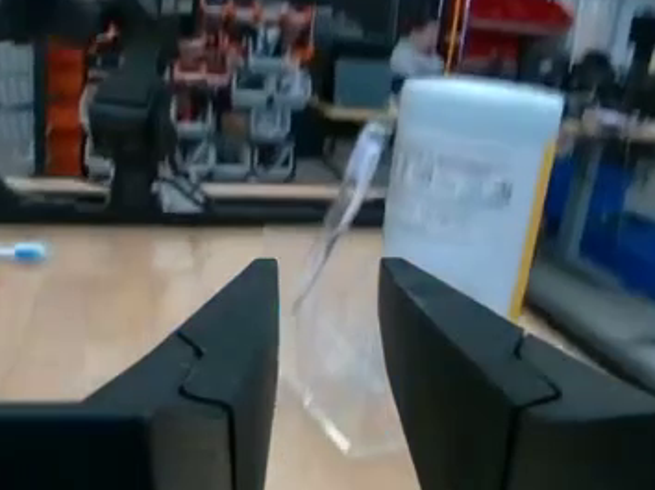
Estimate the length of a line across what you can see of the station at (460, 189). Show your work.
Actual size ≈ 10.0 cm
Endpoints: (388, 174), (541, 206)
Apparent size = √((541 - 388)² + (206 - 174)²) = 156 px
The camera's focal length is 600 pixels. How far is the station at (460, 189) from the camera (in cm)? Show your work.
Distance from the camera = focal length × actual size / apparent size = 600 × 10.0 / 156 = 38.5 cm
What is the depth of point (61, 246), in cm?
61.4
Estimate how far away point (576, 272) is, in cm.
298.9
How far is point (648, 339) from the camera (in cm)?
236.2
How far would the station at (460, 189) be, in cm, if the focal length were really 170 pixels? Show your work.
Distance from the camera = focal length × actual size / apparent size = 170 × 10.0 / 156 = 10.9 cm
